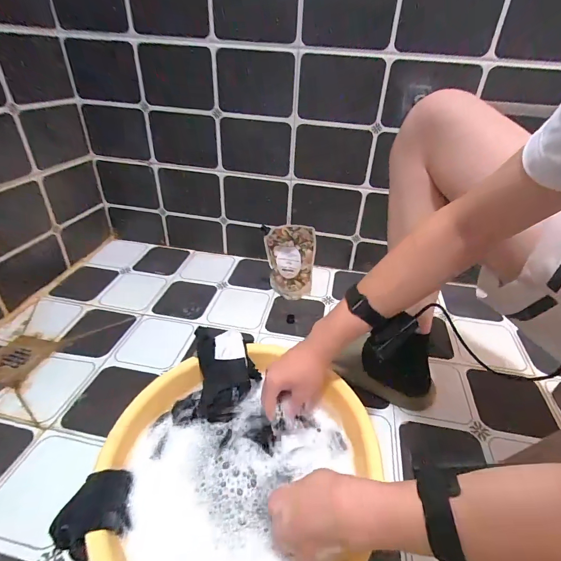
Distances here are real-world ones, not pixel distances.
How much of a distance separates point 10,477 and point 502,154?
887 millimetres

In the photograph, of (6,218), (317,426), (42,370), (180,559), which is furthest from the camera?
(6,218)

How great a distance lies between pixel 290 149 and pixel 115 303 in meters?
0.601

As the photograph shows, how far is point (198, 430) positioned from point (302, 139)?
670 mm

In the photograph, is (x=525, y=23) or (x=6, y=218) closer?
(x=525, y=23)

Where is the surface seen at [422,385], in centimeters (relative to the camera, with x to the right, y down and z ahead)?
(27.4, 19.8, 62.9)

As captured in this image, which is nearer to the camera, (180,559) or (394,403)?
(180,559)

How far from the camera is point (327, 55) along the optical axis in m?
0.659

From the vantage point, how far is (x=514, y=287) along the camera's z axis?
408 mm

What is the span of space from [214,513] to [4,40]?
3.150 ft

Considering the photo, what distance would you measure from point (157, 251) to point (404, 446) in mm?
866

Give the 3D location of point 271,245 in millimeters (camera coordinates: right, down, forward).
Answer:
(-20, -92, 812)

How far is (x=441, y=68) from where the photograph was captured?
63.8 cm

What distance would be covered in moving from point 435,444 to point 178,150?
2.994 feet

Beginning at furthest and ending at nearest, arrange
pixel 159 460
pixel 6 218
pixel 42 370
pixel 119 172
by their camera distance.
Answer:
pixel 119 172 > pixel 6 218 > pixel 42 370 > pixel 159 460

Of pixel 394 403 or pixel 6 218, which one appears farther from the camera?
pixel 6 218

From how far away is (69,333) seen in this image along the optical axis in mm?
785

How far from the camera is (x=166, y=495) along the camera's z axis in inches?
17.25

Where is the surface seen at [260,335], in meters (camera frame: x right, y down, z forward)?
(-0.044, 0.125, 0.778)

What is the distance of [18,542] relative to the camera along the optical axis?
1.539ft

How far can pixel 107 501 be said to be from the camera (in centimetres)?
40.3

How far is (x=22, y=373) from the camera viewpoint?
2.292 ft

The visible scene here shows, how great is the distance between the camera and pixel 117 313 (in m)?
0.834
